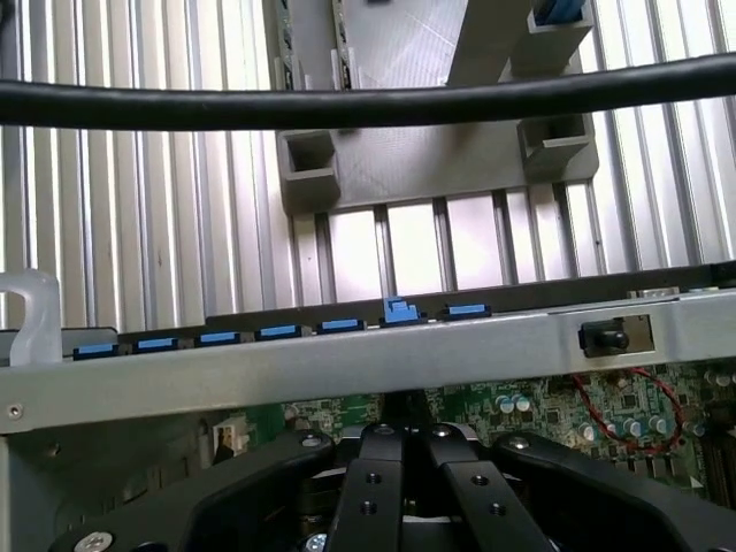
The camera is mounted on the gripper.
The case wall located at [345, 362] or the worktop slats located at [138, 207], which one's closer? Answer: the case wall
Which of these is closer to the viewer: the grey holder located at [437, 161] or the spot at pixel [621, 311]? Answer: the spot at pixel [621, 311]
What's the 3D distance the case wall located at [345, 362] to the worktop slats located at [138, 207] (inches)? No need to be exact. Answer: 10 inches
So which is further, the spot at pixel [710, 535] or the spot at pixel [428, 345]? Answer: the spot at pixel [428, 345]
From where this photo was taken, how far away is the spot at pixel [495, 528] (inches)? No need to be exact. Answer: 3 inches
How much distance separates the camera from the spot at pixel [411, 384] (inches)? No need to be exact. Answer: 5 inches
